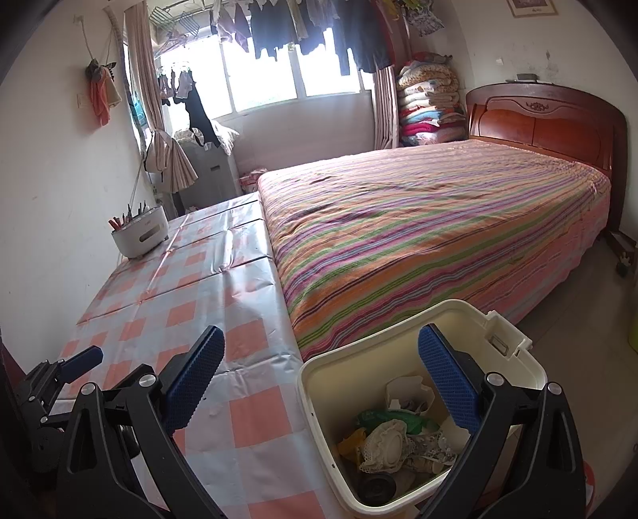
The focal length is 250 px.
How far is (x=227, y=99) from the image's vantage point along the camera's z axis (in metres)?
2.102

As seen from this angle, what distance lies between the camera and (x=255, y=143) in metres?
2.386

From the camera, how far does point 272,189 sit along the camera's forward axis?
1.047 metres

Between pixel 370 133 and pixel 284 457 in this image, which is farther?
pixel 370 133

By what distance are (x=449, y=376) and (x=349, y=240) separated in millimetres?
380

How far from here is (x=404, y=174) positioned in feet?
2.752

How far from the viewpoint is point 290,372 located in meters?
0.232

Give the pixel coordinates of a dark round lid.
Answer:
(377,485)

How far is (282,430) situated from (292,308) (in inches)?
7.88

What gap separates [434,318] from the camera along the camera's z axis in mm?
259

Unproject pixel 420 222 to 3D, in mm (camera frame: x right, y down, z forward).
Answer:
(193, -75, 446)

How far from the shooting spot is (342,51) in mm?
1810

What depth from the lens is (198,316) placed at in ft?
1.122

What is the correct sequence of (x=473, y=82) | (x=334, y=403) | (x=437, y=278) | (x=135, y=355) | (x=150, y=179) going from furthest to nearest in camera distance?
(x=473, y=82)
(x=150, y=179)
(x=437, y=278)
(x=135, y=355)
(x=334, y=403)

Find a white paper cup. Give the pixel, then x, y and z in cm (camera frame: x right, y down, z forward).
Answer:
(410, 393), at (12.2, 17.7, 28.1)

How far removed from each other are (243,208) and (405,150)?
118.8cm

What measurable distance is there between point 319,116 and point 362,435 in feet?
9.415

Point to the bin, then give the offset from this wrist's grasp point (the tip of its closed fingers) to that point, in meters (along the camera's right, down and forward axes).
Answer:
(319, 383), offset (-0.002, 0.088, 0.101)

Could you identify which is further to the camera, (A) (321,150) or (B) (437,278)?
(A) (321,150)

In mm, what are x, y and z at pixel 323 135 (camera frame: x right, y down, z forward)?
(39, -1437, 2546)
